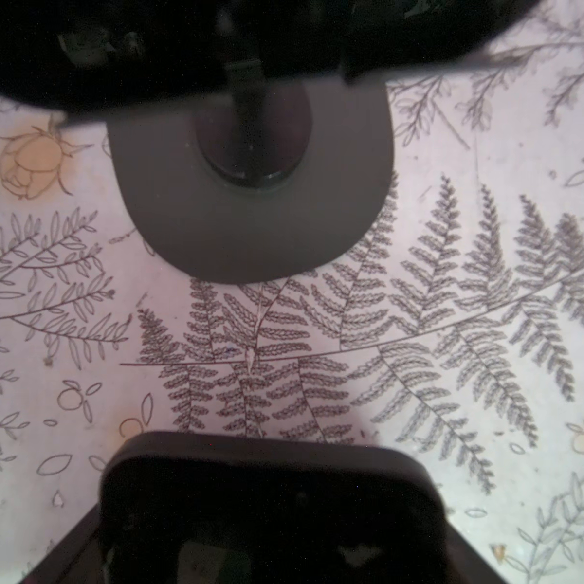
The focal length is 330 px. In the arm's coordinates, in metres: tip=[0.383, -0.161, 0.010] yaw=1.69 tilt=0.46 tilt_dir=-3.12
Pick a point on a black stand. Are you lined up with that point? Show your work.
Black stand: pixel (254, 181)
Where the gripper would land: (261, 483)
Error right in the picture ≈ -0.003 m
Error up in the picture ≈ 0.084 m
Picture right, in the arm's axes = (cos(yaw), sin(yaw)) = (cos(1.69), sin(1.69)) = (-0.119, 0.993)
Picture up, in the arm's axes = (-sin(yaw), cos(yaw)) = (-0.993, -0.119)
Move = error right * picture right + error up * picture up = -0.003 * (-0.119, 0.993) + 0.084 * (-0.993, -0.119) = (-0.083, -0.013) m
Goal = tip + move = (0.383, -0.161) + (-0.083, -0.013) = (0.300, -0.174) m
Distance to move = sqrt((-0.083)^2 + (-0.013)^2) = 0.084 m
Lined up (within 0.02 m)? 0.084 >= 0.02, so no
